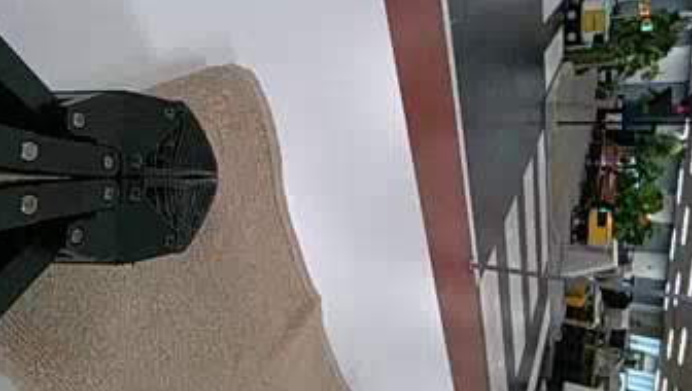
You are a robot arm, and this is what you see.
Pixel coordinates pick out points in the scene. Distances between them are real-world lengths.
Q: From the point at (x=501, y=9), how far is the point at (x=495, y=50)?
A: About 1.4 feet apart.
Q: The point at (x=491, y=15) is how far from the point at (x=402, y=29)?
A: Looks like 5.7 feet.
Q: At what distance from the camera does the point at (x=402, y=29) appear?
A: It's about 7.7 feet away.
